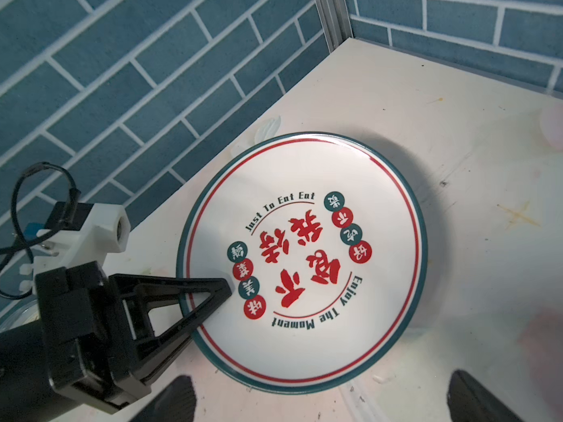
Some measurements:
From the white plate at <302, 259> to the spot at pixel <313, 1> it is 15.6 in.
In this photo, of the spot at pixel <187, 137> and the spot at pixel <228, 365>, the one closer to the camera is the spot at pixel <228, 365>.
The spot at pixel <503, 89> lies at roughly 10.0 in from the camera.
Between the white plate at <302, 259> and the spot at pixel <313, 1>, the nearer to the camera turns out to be the white plate at <302, 259>.
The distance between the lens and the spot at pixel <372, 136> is 11.9 in.
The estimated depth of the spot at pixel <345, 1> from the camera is 16.7 in.
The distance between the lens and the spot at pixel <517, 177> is 8.1 in.
